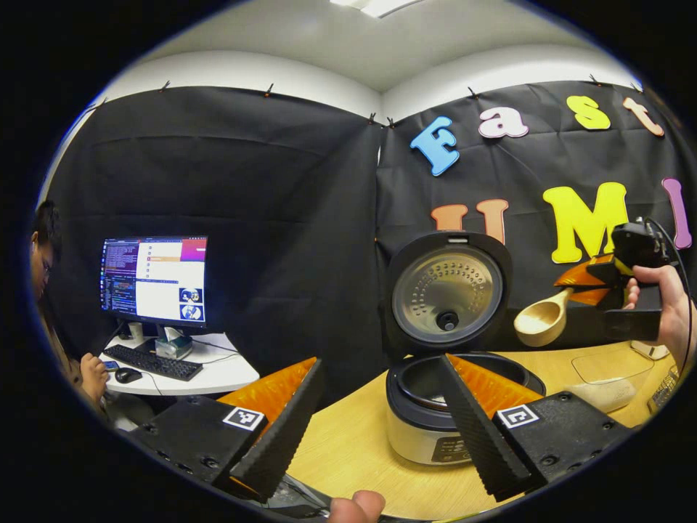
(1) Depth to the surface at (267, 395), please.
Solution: 3.7 inches
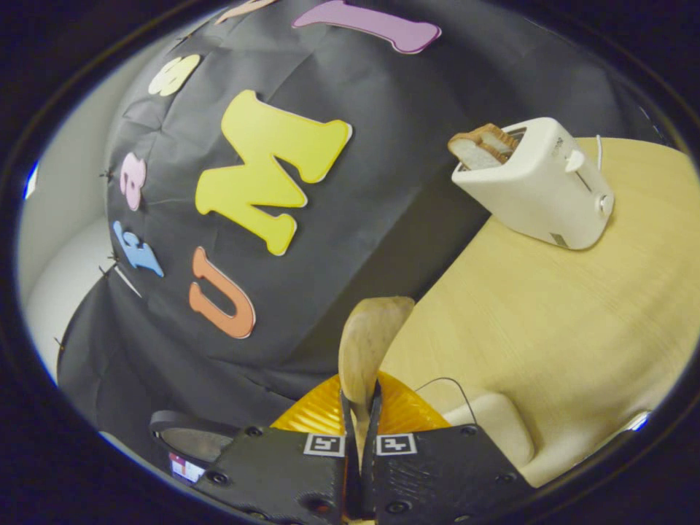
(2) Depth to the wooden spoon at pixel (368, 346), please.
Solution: 3.9 inches
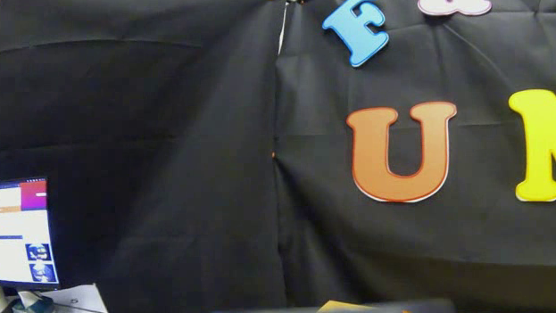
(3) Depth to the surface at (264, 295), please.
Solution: 35.2 inches
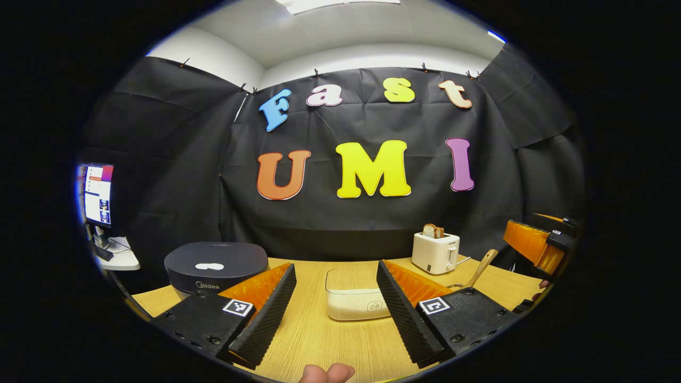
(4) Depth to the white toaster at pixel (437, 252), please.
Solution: 17.6 inches
